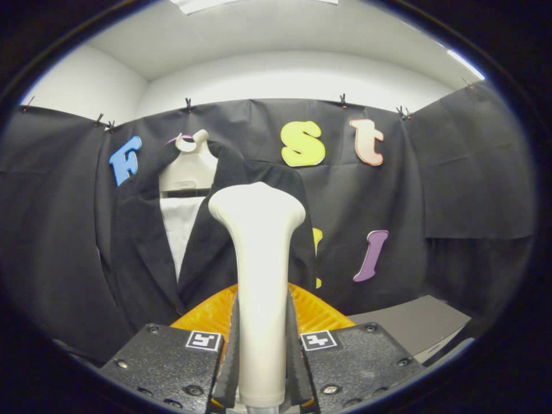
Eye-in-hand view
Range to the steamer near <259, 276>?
11.5 centimeters.

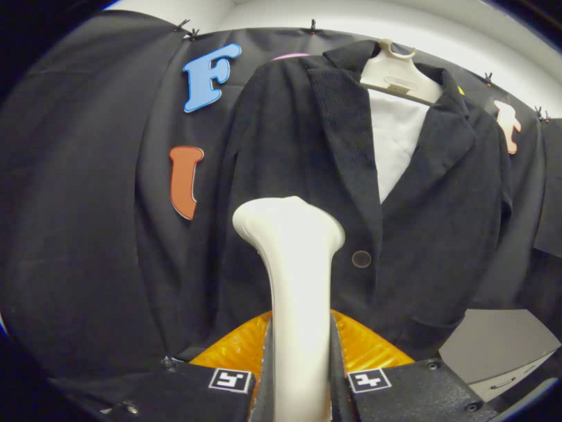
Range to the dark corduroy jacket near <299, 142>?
22.4 centimeters.

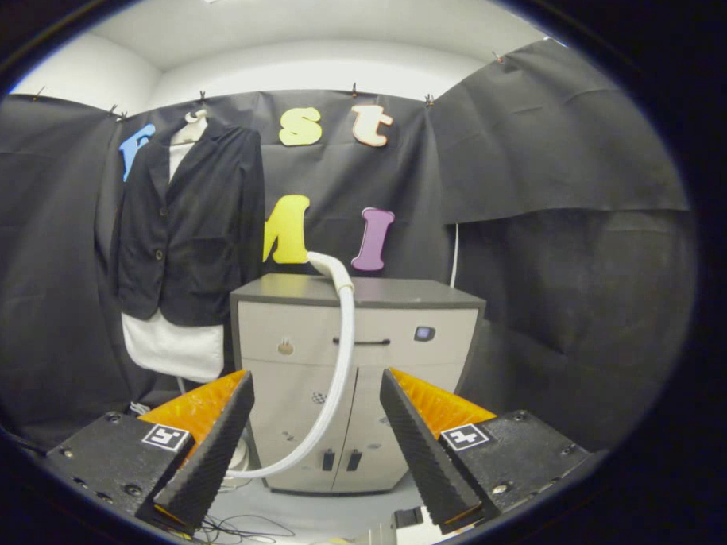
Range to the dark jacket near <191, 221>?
51.7 centimeters.

